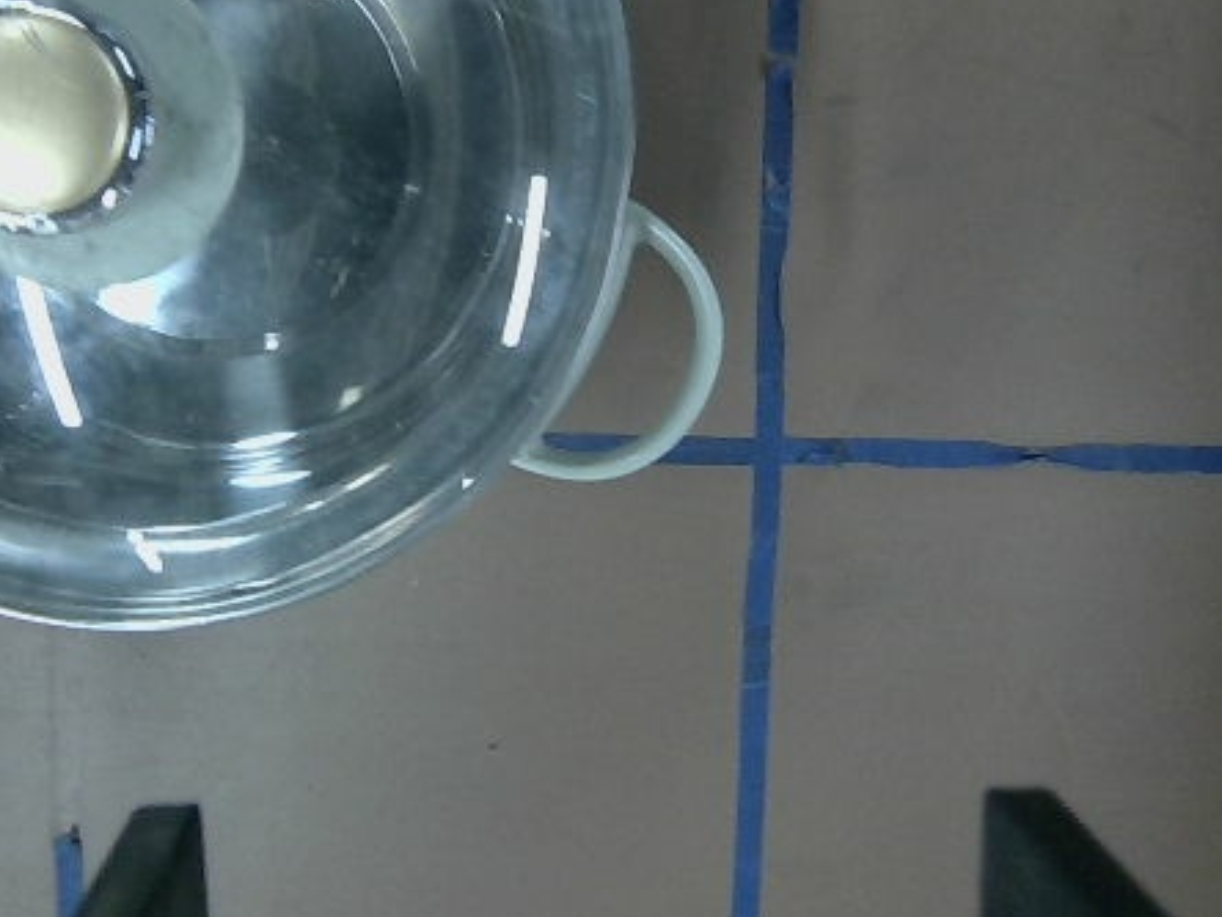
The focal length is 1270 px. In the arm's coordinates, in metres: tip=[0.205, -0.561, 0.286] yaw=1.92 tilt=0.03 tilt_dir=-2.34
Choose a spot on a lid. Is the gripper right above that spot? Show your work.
Lid: pixel (119, 92)
Where the gripper would land: (539, 473)
Gap right in the picture ≈ -0.082 m
Gap up in the picture ≈ 0.107 m
Picture right, in the arm's axes = (cos(yaw), sin(yaw)) = (cos(1.92), sin(1.92)) = (-0.342, 0.940)
Picture up, in the arm's axes = (-sin(yaw), cos(yaw)) = (-0.940, -0.342)
Move = gap right · picture right + gap up · picture up = -0.082 · (-0.342, 0.940) + 0.107 · (-0.940, -0.342) = (-0.073, -0.114) m
Goal = tip + move = (0.205, -0.561) + (-0.073, -0.114) = (0.132, -0.675) m
Length of the move = √((-0.073)² + (-0.114)²) = 0.135 m
Lined up (within 0.02 m)? 0.135 ≥ 0.02, so no
